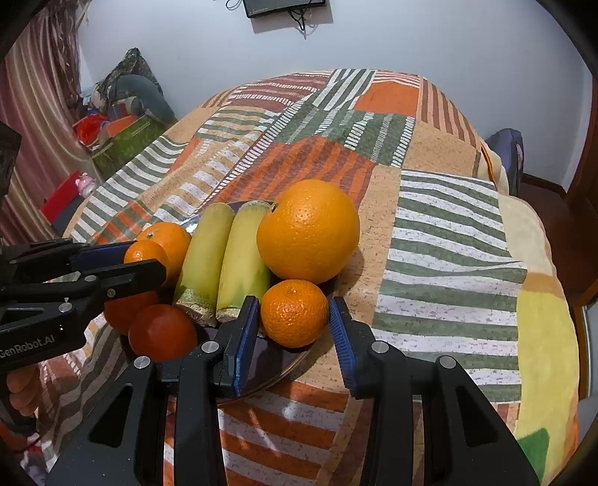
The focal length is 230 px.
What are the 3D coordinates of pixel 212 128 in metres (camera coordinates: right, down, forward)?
(-0.157, -0.235, 0.393)

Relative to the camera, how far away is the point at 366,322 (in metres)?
0.145

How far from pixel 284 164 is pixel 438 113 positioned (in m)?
0.333

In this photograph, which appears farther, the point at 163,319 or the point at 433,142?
the point at 433,142

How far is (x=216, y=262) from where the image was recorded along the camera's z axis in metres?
0.164

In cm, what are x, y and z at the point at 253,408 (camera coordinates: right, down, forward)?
(-2.3, 9.4, 11.1)

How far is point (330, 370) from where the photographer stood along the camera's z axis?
0.419 feet

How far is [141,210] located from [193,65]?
131.5 centimetres

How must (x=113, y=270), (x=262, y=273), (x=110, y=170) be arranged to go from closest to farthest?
(x=113, y=270) → (x=262, y=273) → (x=110, y=170)

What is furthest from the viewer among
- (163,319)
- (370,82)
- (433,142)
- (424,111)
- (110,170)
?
(110,170)

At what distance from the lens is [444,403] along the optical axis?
4.6 cm

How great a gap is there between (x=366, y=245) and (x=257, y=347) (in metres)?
0.113

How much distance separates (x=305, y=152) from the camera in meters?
0.281

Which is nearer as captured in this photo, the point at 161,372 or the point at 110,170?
the point at 161,372

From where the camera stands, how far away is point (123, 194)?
0.323 metres

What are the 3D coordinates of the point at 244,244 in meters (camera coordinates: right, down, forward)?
(-0.034, -0.003, 0.162)

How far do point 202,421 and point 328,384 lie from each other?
9.6 centimetres

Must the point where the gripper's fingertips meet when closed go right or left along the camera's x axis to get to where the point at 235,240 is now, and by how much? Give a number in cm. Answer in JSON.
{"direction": "left", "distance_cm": 4.4}

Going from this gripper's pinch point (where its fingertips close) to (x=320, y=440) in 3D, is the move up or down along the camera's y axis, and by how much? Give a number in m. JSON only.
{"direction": "down", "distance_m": 0.069}

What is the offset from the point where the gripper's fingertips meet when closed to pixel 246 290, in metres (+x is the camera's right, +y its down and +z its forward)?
(-0.029, -0.011, 0.006)

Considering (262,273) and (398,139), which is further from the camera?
(398,139)

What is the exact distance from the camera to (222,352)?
0.245 ft

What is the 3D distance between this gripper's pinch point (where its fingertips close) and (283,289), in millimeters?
19

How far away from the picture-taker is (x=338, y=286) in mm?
144

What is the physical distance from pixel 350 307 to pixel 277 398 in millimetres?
77

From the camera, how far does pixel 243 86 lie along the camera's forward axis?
1.486ft

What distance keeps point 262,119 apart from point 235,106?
82 mm
